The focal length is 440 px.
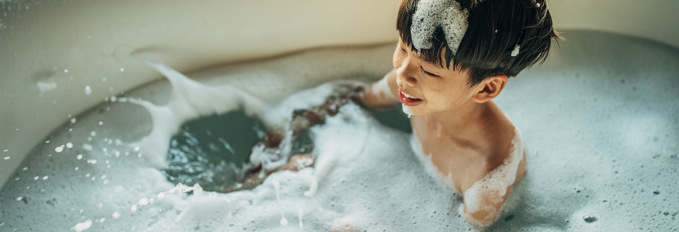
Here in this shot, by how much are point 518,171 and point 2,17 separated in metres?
1.02

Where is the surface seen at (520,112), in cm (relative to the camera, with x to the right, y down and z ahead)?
(43, -1, 105)

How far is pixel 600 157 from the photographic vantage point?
948mm

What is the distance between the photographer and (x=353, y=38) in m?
1.15

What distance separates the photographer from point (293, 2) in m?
1.05

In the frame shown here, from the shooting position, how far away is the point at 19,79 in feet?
2.88

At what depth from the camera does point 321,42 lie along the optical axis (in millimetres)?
1142

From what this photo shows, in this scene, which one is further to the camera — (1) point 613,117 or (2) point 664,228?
(1) point 613,117

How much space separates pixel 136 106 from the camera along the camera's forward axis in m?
1.03

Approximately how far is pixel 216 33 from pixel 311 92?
10.5 inches

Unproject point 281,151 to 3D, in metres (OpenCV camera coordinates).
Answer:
(-0.13, 0.08, 0.99)

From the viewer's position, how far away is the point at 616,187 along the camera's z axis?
891 millimetres

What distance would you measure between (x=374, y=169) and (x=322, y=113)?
0.20 metres

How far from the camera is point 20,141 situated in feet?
2.90

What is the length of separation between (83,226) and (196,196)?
0.22 metres

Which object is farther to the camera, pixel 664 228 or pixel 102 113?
pixel 102 113

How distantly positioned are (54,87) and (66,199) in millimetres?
237

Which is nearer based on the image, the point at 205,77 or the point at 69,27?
the point at 69,27

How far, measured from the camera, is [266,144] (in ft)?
3.31

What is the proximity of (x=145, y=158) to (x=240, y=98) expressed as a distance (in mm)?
261

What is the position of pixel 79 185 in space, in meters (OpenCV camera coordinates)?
(-0.53, 0.14, 0.90)
